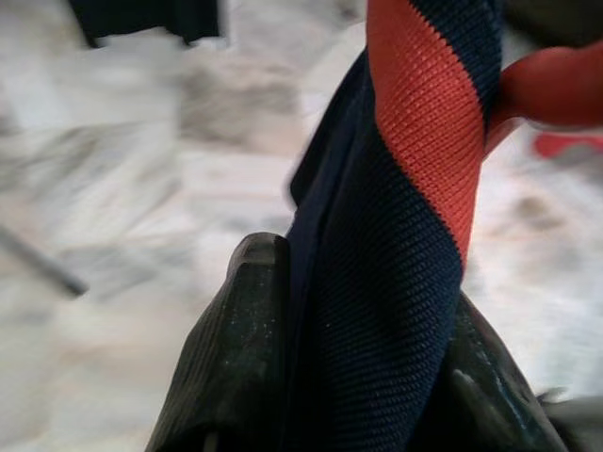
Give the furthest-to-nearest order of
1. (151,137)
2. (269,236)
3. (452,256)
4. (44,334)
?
(151,137) > (44,334) > (269,236) > (452,256)

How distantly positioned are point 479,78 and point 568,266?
1049mm

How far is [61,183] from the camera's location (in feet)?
2.72

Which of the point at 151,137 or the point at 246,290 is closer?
the point at 246,290

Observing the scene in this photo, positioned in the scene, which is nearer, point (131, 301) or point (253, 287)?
point (253, 287)

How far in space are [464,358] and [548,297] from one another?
97.2cm

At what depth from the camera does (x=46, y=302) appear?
0.75 m

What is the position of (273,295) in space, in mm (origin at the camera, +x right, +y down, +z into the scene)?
(-5, 12, 65)

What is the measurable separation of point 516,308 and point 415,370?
0.92m

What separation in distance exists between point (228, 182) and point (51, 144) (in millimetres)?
413

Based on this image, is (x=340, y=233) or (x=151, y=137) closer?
(x=340, y=233)

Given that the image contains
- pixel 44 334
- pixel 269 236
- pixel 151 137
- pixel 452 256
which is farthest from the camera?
pixel 151 137

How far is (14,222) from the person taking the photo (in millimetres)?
789

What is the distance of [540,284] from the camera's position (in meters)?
0.87

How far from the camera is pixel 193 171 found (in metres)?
0.87

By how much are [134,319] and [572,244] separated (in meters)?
1.03

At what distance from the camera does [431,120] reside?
0.182 ft

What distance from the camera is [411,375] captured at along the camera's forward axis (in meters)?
0.05

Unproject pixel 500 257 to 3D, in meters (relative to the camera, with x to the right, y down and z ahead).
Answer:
(0.463, 0.077, 0.899)

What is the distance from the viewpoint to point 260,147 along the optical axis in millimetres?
921

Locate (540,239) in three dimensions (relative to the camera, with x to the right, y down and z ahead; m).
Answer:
(0.578, 0.035, 0.932)

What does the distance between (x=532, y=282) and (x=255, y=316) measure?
0.98 meters

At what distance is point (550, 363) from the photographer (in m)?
0.80
